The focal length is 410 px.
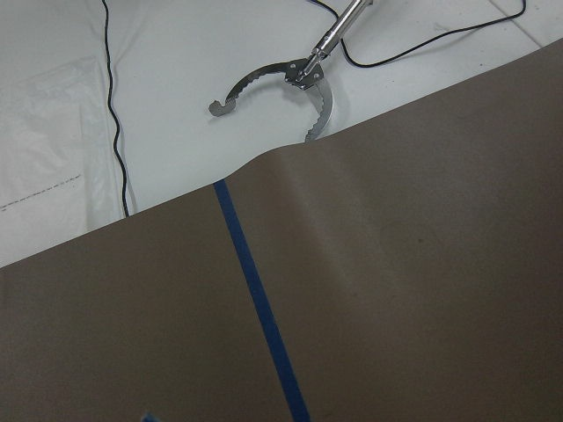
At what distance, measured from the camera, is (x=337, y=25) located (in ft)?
1.680

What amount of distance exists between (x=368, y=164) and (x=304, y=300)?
0.395ft

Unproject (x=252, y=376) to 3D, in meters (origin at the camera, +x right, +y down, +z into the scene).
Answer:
(-0.019, 0.106, 0.266)

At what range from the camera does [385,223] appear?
300mm

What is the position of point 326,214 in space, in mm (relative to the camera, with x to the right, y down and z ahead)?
(34, 1, 311)

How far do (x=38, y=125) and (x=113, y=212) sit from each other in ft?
0.689

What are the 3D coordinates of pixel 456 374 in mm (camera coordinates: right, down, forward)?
(105, 97, 246)

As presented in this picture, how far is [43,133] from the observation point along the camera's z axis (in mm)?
559

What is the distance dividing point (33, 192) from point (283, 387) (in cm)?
42.3

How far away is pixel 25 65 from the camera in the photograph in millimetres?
640

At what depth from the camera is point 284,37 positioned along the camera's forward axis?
0.573 meters

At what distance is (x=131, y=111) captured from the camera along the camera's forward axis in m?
0.554

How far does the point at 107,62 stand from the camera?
61.0cm

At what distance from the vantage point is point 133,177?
1.634ft

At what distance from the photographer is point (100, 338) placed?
29.6 cm

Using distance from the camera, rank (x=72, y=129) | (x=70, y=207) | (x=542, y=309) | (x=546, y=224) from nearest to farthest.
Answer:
(x=542, y=309), (x=546, y=224), (x=70, y=207), (x=72, y=129)

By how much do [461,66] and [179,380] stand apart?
465mm

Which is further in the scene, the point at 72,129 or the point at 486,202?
the point at 72,129

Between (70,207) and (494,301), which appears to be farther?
(70,207)

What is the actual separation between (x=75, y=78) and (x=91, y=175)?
19.2cm

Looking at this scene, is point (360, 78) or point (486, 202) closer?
point (486, 202)

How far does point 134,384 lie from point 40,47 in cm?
61.2

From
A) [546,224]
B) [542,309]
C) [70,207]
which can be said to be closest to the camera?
[542,309]
